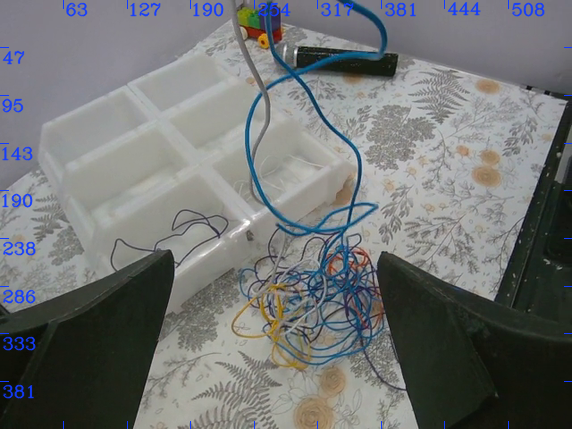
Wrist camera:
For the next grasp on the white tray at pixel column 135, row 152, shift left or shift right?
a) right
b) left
b
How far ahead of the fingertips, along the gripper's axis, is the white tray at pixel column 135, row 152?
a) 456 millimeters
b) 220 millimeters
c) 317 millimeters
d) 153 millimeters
c
